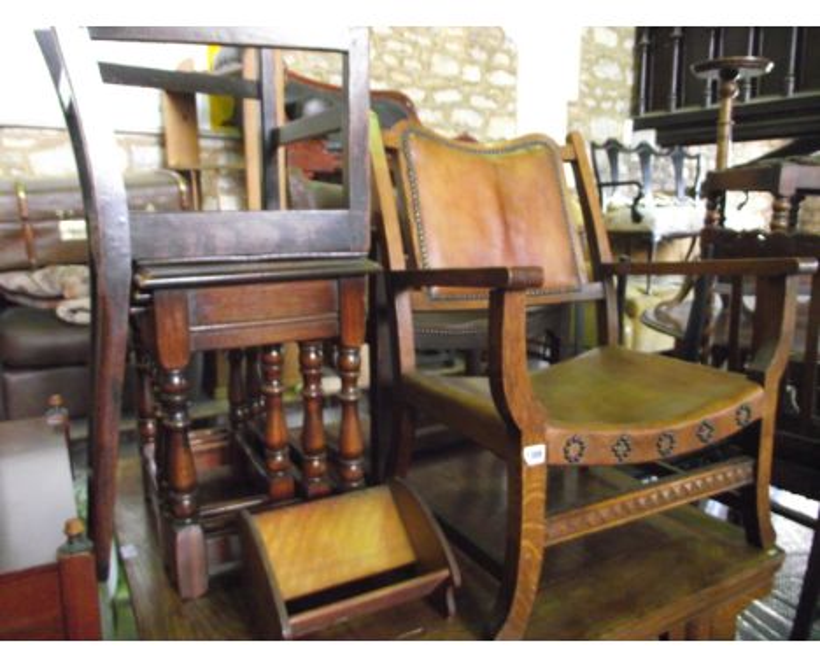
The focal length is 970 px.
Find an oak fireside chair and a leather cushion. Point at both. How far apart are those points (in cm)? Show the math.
Oak fireside chair: at (582, 396), depth ~ 151.4 cm
Leather cushion: at (603, 407), depth ~ 145.9 cm
Difference across the image ~ 2.5 cm
Depth difference = 151.4 - 145.9 = 5.5 cm
Straight-line distance = sqrt(difference across the image**2 + depth difference**2) = sqrt(2.5**2 + 5.5**2) = 6.0 cm
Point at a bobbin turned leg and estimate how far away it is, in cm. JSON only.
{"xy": [179, 449], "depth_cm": 143.0}
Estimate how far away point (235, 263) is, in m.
1.405
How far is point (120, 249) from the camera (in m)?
1.307
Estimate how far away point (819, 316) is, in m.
1.503
